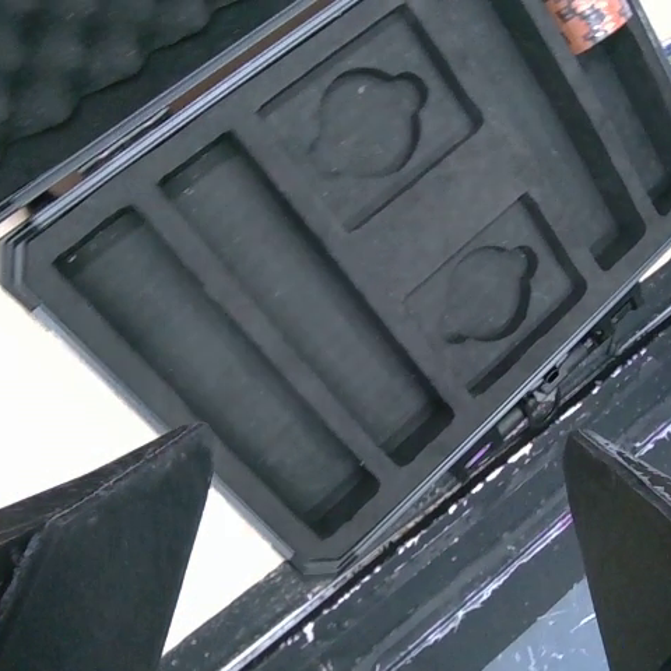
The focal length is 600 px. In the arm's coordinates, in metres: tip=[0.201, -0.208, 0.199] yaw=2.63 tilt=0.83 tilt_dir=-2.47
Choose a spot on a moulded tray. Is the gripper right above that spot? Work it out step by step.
Moulded tray: at (325, 278)
Spot straight below the gripper: (279, 362)
Error right in the picture ~ 0.021 m
Error up in the picture ~ 0.040 m
Picture right, in the arm's axes = (cos(yaw), sin(yaw)) = (cos(2.63), sin(2.63)) = (-0.872, 0.490)
Picture up, in the arm's axes = (-sin(yaw), cos(yaw)) = (-0.490, -0.872)
Move = error right * picture right + error up * picture up = 0.021 * (-0.872, 0.490) + 0.040 * (-0.490, -0.872) = (-0.038, -0.025) m
New position = tip + move = (0.201, -0.208) + (-0.038, -0.025) = (0.163, -0.233) m
Length of the move = sqrt((-0.038)**2 + (-0.025)**2) = 0.045 m
Lined up (within 0.02 m)? 0.045 >= 0.02, so no
